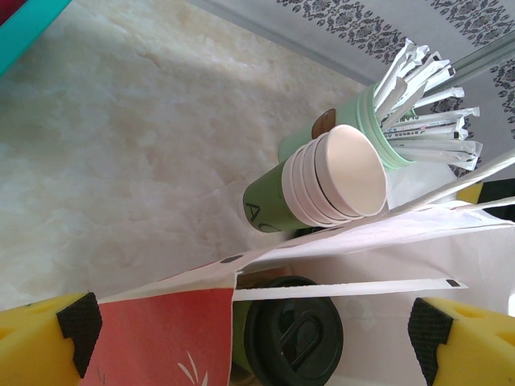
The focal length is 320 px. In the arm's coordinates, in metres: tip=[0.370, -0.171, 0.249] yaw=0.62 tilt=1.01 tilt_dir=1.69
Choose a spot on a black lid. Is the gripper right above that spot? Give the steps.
Black lid: at (294, 335)
Going straight down, the gripper lands at: (85, 316)
Error right in the picture: about 0.117 m
Error up in the picture: about -0.012 m
Picture right, in the arm's axes = (cos(yaw), sin(yaw)) = (cos(0.62), sin(0.62)) = (0.814, 0.581)
Picture up, in the arm's axes = (-sin(yaw), cos(yaw)) = (-0.581, 0.814)
Move = error right * picture right + error up * picture up = 0.117 * (0.814, 0.581) + (-0.012) * (-0.581, 0.814) = (0.102, 0.058) m
Goal = tip + move = (0.370, -0.171) + (0.102, 0.058) = (0.472, -0.113) m
Length of the move = sqrt(0.102^2 + 0.058^2) = 0.117 m
Lined up (within 0.02 m)? 0.117 >= 0.02, so no
